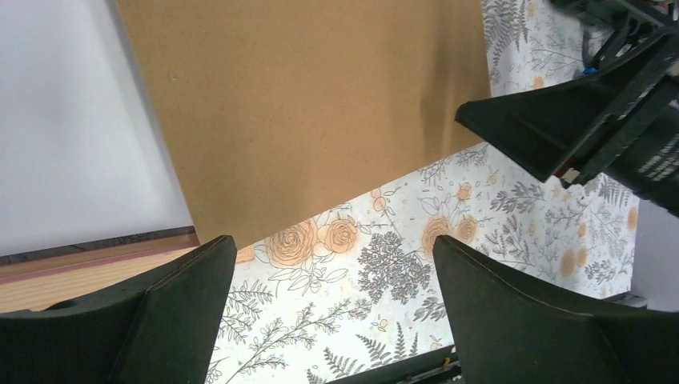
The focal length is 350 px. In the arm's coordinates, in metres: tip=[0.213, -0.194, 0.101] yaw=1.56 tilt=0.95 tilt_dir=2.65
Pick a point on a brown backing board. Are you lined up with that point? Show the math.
Brown backing board: at (310, 90)
Spot straight below the gripper: (267, 218)
Error right in the picture ≈ 0.028 m
Error up in the picture ≈ 0.081 m
Picture right, in the arm's axes = (cos(yaw), sin(yaw)) = (cos(1.56), sin(1.56)) = (0.011, 1.000)
Picture up, in the arm's axes = (-sin(yaw), cos(yaw)) = (-1.000, 0.011)
Move = error right * picture right + error up * picture up = 0.028 * (0.011, 1.000) + 0.081 * (-1.000, 0.011) = (-0.081, 0.029) m
Target = tip + move = (0.213, -0.194) + (-0.081, 0.029) = (0.132, -0.165) m
Length of the move = sqrt((-0.081)^2 + 0.029^2) = 0.086 m
Lined up (within 0.02 m)? 0.086 >= 0.02, so no
